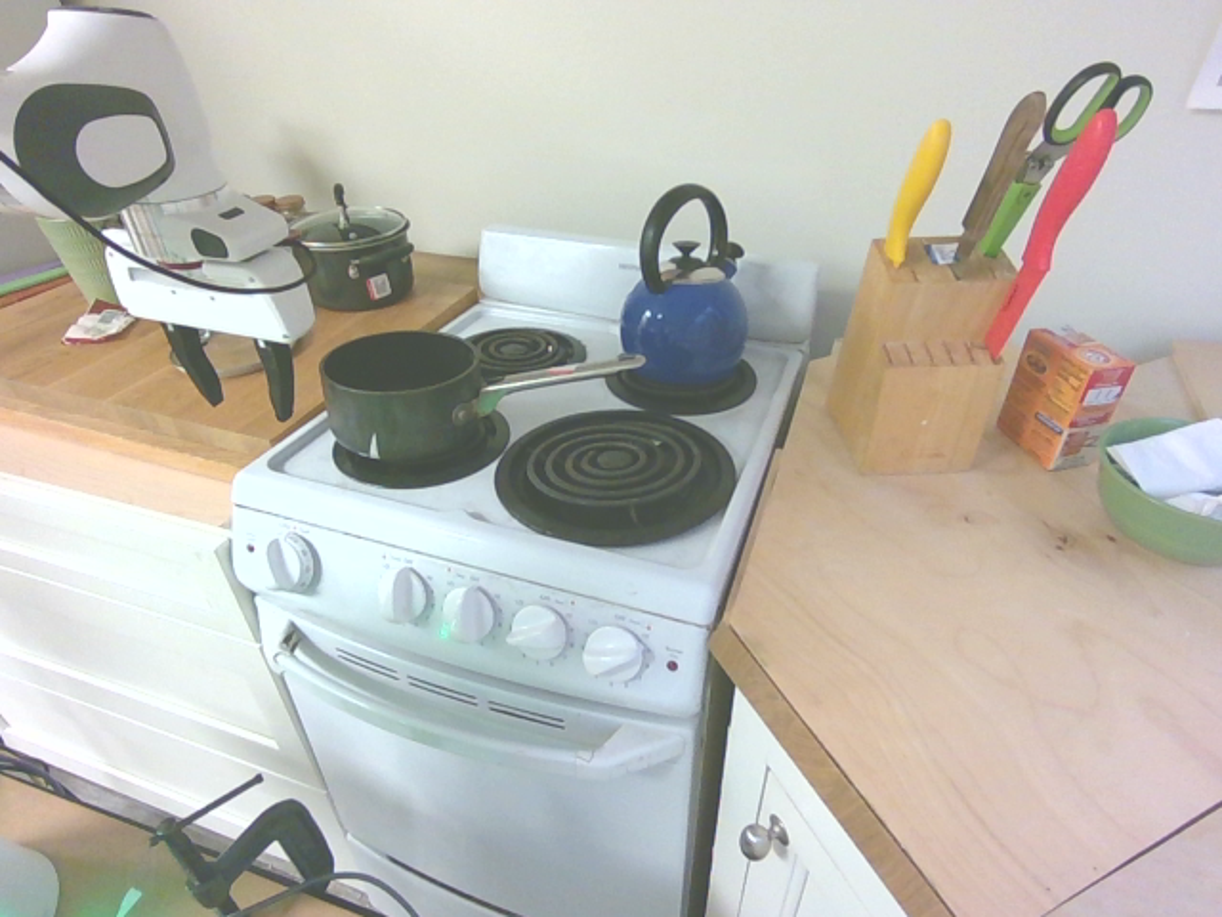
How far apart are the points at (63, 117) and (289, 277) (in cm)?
18.5
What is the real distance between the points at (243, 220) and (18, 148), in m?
0.156
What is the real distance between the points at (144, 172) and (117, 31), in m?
0.097
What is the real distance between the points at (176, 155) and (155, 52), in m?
0.070
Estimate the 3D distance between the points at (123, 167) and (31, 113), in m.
0.056
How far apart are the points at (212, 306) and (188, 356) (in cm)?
9.1
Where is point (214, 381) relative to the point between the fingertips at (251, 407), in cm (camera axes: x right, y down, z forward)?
-3.7, -2.7, 0.1
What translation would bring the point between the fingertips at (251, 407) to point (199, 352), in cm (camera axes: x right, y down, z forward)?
-3.9, -5.2, -2.2
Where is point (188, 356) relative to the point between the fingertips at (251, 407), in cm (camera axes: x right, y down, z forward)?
-4.7, -4.8, -2.8
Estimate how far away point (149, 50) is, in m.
0.539
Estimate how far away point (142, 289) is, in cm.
67.2
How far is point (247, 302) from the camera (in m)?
0.635
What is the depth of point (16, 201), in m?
0.501
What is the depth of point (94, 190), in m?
0.501
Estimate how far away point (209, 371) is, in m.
0.733
